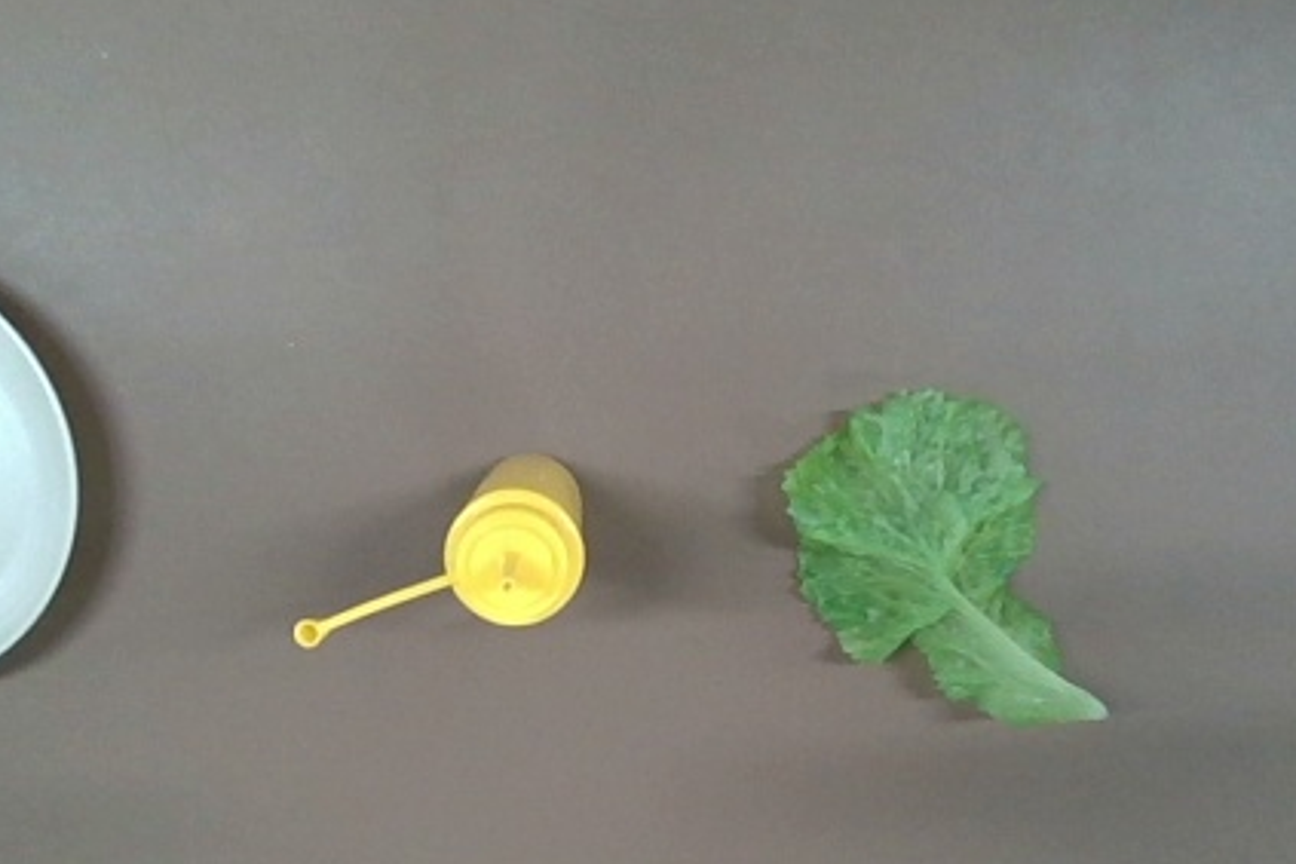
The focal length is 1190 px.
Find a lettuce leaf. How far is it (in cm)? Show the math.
Pixel: (914, 500)
Endpoints: (882, 403), (969, 704)
Span in the image = sqrt((969 - 882)^2 + (704 - 403)^2) = 313 px
Real span: about 14.1 cm
Distance = focal length * real span / span in the image = 1190 * 14.1 / 313 = 53.6 cm
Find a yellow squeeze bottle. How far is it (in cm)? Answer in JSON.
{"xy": [519, 531], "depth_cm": 39.3}
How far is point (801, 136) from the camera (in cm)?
50.8
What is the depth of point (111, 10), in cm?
49.9
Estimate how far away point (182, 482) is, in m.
0.541
